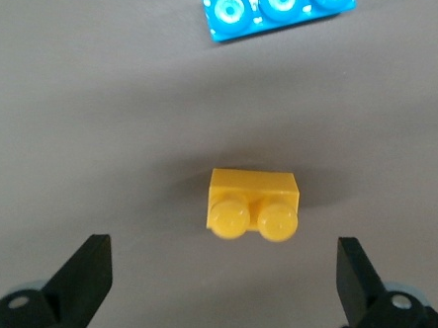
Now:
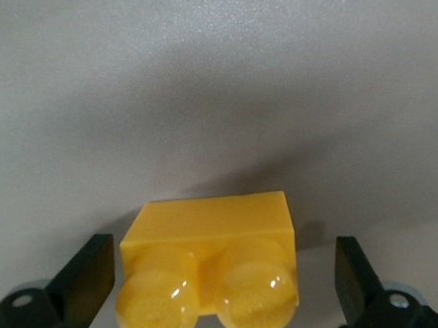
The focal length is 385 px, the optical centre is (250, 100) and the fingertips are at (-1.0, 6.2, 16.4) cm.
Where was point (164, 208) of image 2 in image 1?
[226, 172]
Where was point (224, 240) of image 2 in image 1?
[263, 193]
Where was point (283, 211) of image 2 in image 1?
[293, 183]
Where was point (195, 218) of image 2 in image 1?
[245, 180]
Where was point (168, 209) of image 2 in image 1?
[229, 173]
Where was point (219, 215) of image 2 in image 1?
[258, 180]
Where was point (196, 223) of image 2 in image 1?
[247, 182]
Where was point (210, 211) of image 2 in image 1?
[254, 177]
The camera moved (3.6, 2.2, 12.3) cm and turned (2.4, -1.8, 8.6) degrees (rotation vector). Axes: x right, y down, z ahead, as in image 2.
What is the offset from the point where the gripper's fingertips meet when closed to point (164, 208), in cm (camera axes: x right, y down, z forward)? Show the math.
In image 1: (226, 172)
Lens distortion: small
Without the rotation = (226, 172) rotated by (-2.4, 1.8, -8.6) degrees = (250, 191)
Shift in x = 250 − 164 = 86 px
Pixels from centre = 250 − 250 = 0 px
Depth = (focal length × move right − pixels from centre × move ahead) / shift = (385 × 3.6 − 0 × 12.3) / 86 = (1386 − 0) / 86 = 1386 / 86 = 16.1 cm
Right of the camera = (x − centre x) × depth / focal length = (164 − 250) × 16.1 / 385 = -3.6 cm
Down from the camera = (y − centre y) × depth / focal length = (208 − 100) × 16.1 / 385 = 4.5 cm
From the fingertips = (right, down, depth) − fingertips = (-3.6, 4.5, 16.1) − (-1.0, 6.2, 16.4) = (-2.6, -1.7, -0.3) cm
Between the fingers? maybe
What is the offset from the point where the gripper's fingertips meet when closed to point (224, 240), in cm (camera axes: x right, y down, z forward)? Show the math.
In image 1: (263, 193)
Lens distortion: small
Without the rotation = (263, 193) rotated by (-2.4, 1.8, -8.6) degrees = (290, 206)
Shift in x = 290 − 224 = 66 px
Pixels from centre = 290 − 250 = 40 px
Depth = (focal length × move right − pixels from centre × move ahead) / shift = (385 × 3.6 − 40 × 12.3) / 66 = (1386 − 492) / 66 = 894 / 66 = 13.5 cm
Right of the camera = (x − centre x) × depth / focal length = (224 − 250) × 13.5 / 385 = -0.9 cm
Down from the camera = (y − centre y) × depth / focal length = (240 − 100) × 13.5 / 385 = 4.9 cm
From the fingertips = (right, down, depth) − fingertips = (-0.9, 4.9, 13.5) − (-1.0, 6.2, 16.4) = (0.1, -1.3, -2.9) cm
Between the fingers? maybe
